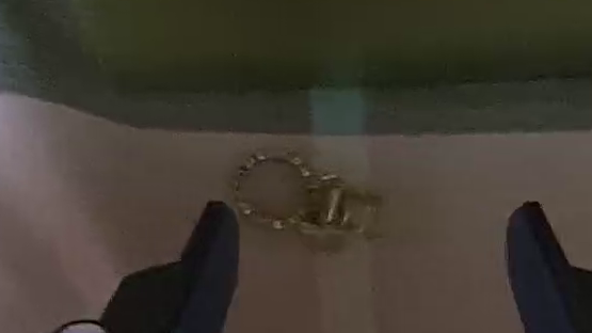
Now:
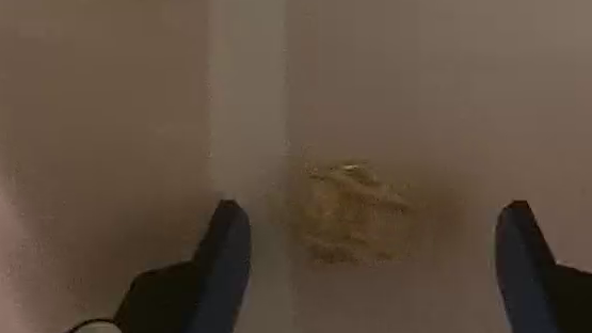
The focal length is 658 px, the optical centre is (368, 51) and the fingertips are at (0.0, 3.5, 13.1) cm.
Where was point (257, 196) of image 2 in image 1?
out of view
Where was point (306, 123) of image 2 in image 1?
[390, 316]
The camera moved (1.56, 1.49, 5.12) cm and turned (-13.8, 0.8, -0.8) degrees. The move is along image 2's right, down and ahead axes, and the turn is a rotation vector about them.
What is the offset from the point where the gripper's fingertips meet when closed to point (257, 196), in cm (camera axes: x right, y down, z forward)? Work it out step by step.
Match in image 1: out of view, so can't triangulate
Estimated depth ≈ 12.7 cm
Right of the camera = (x - centre x) × depth / focal length = (257 - 368) × 12.7 / 658 = -2.1 cm
Down from the camera = (y - centre y) × depth / focal length = (196 - 51) × 12.7 / 658 = 2.8 cm
Offset = (right, down, depth) - fingertips = (-2.1, 2.8, 12.7) - (0.0, 3.5, 13.1) = (-2.1, -0.7, -0.4) cm
Between the fingers? maybe
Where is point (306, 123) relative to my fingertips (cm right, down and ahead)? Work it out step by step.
Match in image 1: (390, 316)
Lens distortion: large, but it mostly cancels out here
With the camera's turn undone = (390, 316) rotated by (13.8, -0.8, 0.8) degrees = (377, 145)
Parallax in x = 377 - 306 = 71 px
Pixels from centre = 377 - 368 = 9 px
Depth = (focal length × move right - pixels from centre × move ahead) / parallax = (658 × 1.56 - 9 × 5.12) / 71 = (1026.48 - 46.08) / 71 = 980.4 / 71 = 13.8 cm
Right of the camera = (x - centre x) × depth / focal length = (306 - 368) × 13.8 / 658 = -1.3 cm
Down from the camera = (y - centre y) × depth / focal length = (123 - 51) × 13.8 / 658 = 1.5 cm
Offset = (right, down, depth) - fingertips = (-1.3, 1.5, 13.8) - (0.0, 3.5, 13.1) = (-1.3, -2.0, 0.7) cm
Between the fingers? maybe
